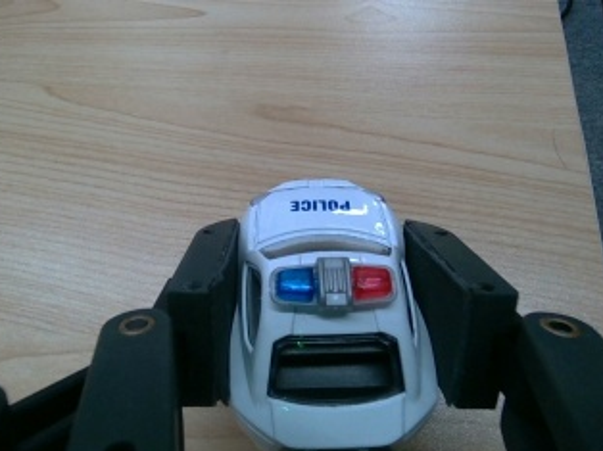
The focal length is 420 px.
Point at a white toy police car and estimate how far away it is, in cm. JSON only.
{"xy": [333, 369], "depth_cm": 7.6}
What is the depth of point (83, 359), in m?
0.122
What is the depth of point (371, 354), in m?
0.077
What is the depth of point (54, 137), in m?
0.160
